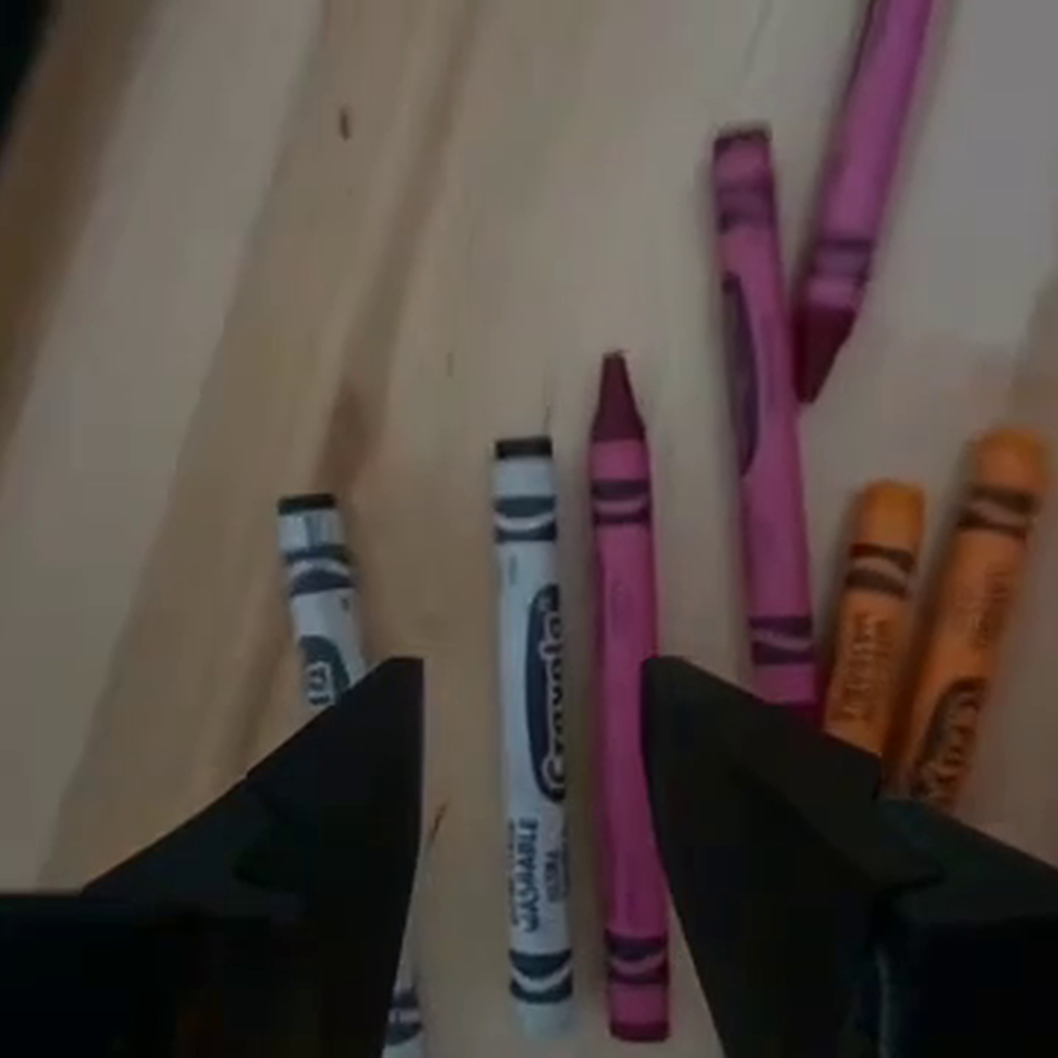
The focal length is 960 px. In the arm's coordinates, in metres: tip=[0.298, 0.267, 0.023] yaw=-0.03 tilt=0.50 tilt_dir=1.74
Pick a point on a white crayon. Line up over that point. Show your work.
White crayon: at (530, 771)
Where the gripper would land: (555, 699)
Error right in the picture ~ -0.003 m
Error up in the picture ~ -0.010 m
Picture right, in the arm's axes = (cos(yaw), sin(yaw)) = (cos(-0.03), sin(-0.03)) = (1.000, -0.030)
Picture up, in the arm's axes = (-sin(yaw), cos(yaw)) = (0.030, 1.000)
Move = error right * picture right + error up * picture up = -0.003 * (1.000, -0.030) + (-0.010) * (0.030, 1.000) = (-0.003, -0.010) m
New position = tip + move = (0.298, 0.267) + (-0.003, -0.010) = (0.295, 0.257) m
Length of the move = sqrt((-0.003)**2 + (-0.010)**2) = 0.010 m
Lined up before moving (within 0.02 m)? 0.010 < 0.02, so yes
